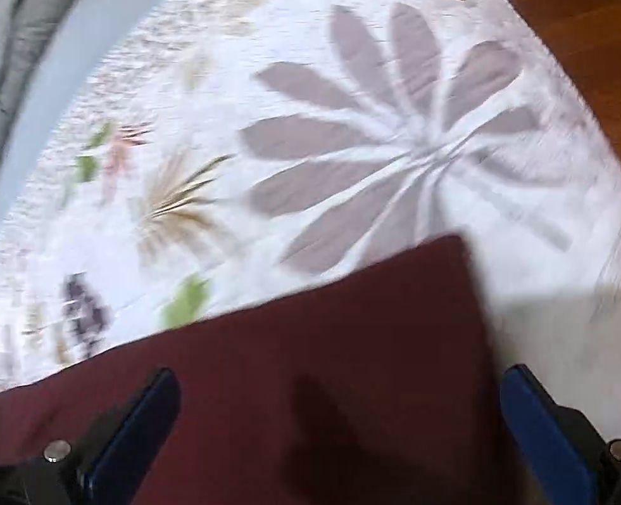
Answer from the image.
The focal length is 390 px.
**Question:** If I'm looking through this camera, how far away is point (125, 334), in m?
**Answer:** Roughly 0.255 meters.

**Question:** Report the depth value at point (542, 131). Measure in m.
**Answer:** Roughly 0.146 meters.

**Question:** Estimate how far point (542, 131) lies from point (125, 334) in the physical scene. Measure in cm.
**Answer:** Roughly 28.4 centimeters.

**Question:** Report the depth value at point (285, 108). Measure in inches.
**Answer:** Roughly 8.7 inches.

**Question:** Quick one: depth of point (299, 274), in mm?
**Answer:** Roughly 190 millimeters.

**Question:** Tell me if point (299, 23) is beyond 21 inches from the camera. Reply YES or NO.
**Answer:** NO.

